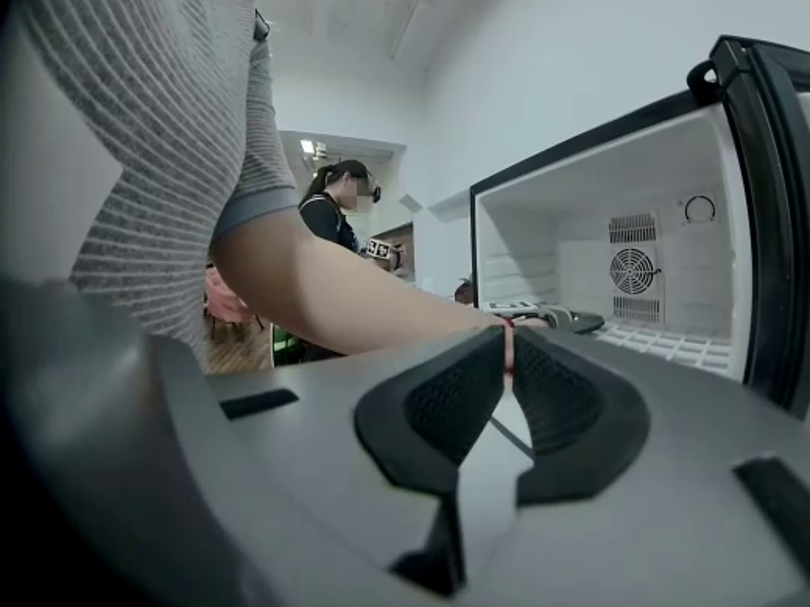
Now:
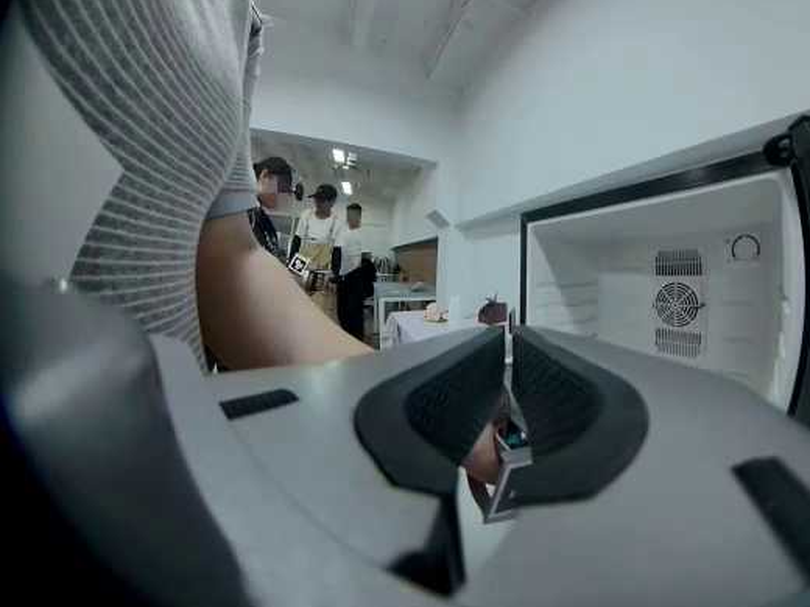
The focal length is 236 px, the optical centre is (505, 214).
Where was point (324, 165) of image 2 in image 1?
[294, 158]
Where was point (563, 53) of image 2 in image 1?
[525, 26]
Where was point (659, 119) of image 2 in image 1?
[620, 87]
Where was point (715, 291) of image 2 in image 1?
[671, 256]
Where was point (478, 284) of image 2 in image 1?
[452, 265]
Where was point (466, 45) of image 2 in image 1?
[429, 24]
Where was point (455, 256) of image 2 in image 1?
[430, 239]
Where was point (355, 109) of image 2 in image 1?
[319, 97]
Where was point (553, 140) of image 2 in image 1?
[517, 115]
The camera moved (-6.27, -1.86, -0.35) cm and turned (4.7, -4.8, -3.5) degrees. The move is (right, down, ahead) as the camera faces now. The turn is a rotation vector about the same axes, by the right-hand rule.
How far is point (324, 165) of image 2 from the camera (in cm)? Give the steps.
In image 1: (294, 158)
Lens distortion: too large to triangulate
Depth ≈ 379.2 cm
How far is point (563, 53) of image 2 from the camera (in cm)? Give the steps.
In image 1: (525, 26)
Lens distortion: too large to triangulate
Depth ≈ 118.6 cm
